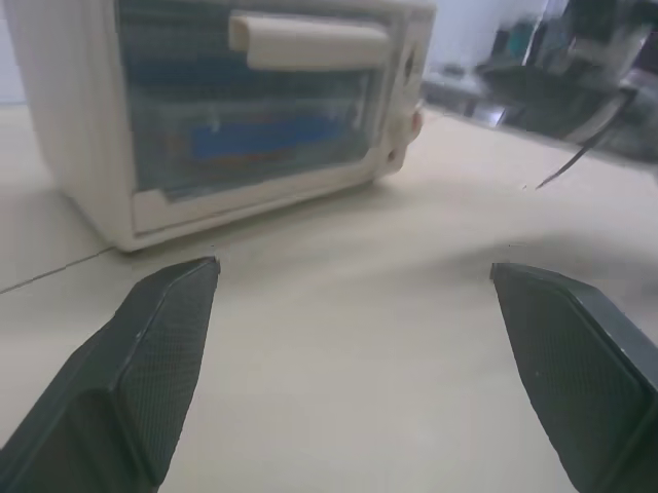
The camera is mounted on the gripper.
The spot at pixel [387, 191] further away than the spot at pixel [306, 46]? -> yes
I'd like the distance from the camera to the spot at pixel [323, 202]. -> Maybe 39.5 cm.
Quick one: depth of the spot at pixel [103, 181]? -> The depth is 25.5 cm.
